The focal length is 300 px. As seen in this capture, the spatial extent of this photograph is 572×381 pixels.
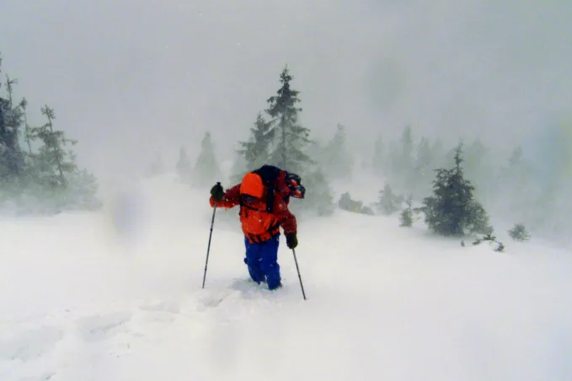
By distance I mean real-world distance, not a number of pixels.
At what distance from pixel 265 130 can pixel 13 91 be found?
18.5m

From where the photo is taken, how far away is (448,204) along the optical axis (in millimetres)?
16363

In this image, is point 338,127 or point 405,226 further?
point 338,127

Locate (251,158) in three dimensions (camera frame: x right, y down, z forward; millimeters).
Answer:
(-2603, -2377, 22452)

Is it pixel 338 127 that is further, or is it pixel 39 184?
pixel 338 127

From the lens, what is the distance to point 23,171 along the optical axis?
18643 millimetres

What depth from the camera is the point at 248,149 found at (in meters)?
22.2

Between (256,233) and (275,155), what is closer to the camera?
(256,233)

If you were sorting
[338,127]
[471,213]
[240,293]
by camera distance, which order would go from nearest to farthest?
[240,293], [471,213], [338,127]

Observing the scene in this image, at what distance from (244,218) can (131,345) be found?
9.69 feet

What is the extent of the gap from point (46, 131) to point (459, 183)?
2614 centimetres

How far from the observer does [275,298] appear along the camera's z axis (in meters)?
5.59

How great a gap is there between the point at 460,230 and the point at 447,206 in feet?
4.57

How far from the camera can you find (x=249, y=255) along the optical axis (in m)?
6.30

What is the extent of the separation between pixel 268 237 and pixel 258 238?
0.21 m

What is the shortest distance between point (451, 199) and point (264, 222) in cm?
1406

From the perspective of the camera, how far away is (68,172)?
21.9 m

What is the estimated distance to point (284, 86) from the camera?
64.8ft

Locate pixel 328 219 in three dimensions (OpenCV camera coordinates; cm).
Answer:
(303, 209, 2161)

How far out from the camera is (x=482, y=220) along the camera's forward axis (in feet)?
53.9

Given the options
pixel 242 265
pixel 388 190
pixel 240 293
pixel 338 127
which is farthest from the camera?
pixel 338 127

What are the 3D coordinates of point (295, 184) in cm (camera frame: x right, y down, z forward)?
(18, -13, 605)

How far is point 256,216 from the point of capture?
5898mm
